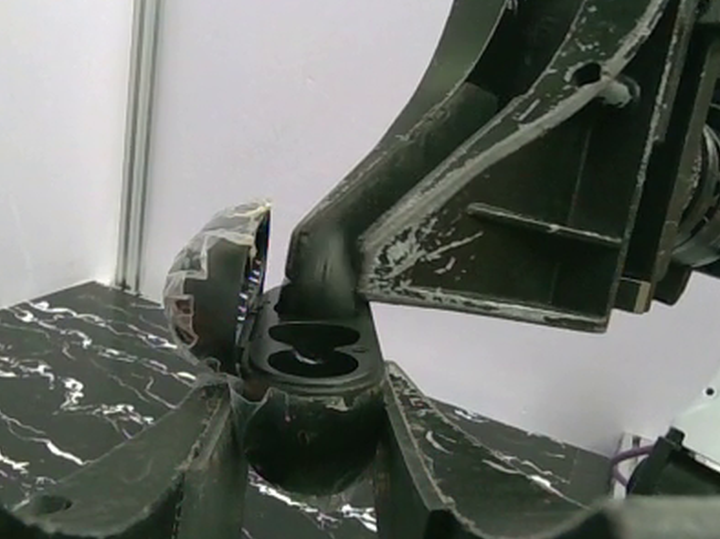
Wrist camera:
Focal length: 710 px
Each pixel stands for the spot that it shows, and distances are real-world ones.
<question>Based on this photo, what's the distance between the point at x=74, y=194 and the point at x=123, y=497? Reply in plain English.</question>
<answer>The distance is about 957 mm.</answer>
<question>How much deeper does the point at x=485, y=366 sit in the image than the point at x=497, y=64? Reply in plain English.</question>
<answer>691 mm more distance.</answer>
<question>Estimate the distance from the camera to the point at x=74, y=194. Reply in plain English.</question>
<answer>Looks like 952 mm.</answer>
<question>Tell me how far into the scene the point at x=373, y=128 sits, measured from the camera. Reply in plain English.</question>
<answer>That's 887 mm.</answer>
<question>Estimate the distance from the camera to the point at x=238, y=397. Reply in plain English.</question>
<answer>It's roughly 117 mm from the lens.</answer>
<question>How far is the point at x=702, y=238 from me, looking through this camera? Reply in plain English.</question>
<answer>It's about 265 mm away.</answer>
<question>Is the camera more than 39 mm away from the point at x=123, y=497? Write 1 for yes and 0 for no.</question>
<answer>1</answer>
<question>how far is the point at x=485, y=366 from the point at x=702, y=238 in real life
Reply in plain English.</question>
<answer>I'd say 651 mm.</answer>
